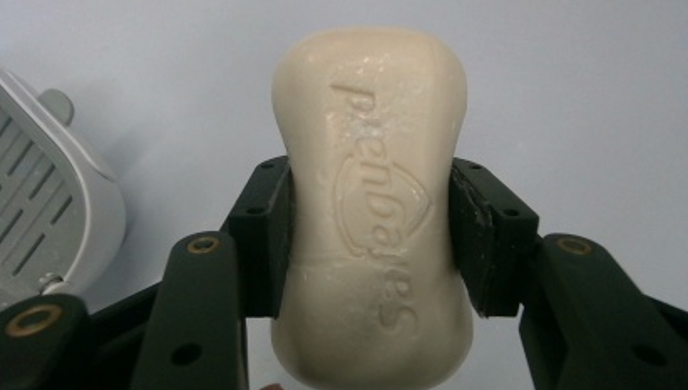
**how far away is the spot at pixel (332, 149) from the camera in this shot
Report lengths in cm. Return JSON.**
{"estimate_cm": 9.0}

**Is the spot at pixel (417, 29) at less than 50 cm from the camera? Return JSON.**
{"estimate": true}

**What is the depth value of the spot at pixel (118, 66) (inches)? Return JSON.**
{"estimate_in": 8.3}

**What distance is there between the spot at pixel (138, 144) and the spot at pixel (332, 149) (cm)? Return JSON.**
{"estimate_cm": 16.0}

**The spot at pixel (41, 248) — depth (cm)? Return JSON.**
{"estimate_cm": 16.2}

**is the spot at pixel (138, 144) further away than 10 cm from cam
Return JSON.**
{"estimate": true}

